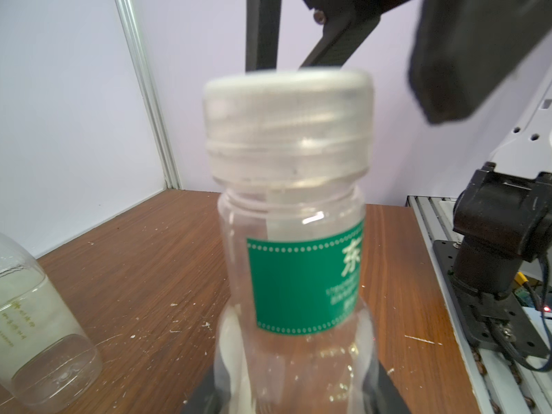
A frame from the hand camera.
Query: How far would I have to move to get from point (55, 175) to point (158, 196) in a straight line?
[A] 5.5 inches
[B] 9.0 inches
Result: B
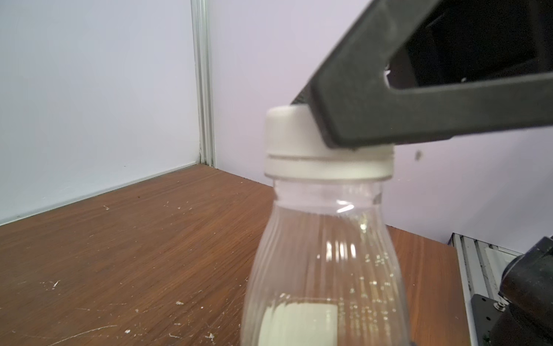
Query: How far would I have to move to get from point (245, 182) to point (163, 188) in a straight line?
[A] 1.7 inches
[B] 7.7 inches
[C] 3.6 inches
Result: B
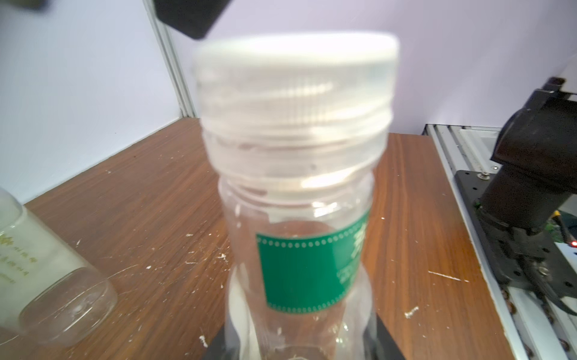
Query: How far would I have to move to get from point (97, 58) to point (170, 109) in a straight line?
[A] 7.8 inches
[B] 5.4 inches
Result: A
